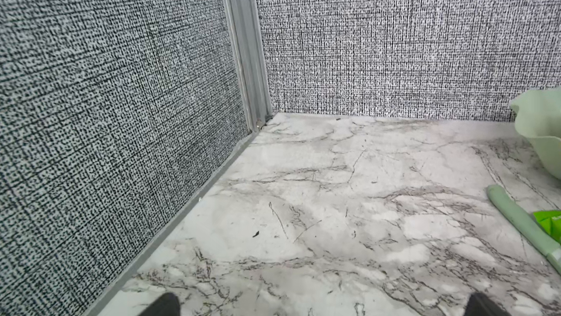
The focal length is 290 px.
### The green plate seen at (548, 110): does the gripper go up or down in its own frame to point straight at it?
down

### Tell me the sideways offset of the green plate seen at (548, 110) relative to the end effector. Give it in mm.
right by 302 mm

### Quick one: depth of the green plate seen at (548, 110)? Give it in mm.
374 mm

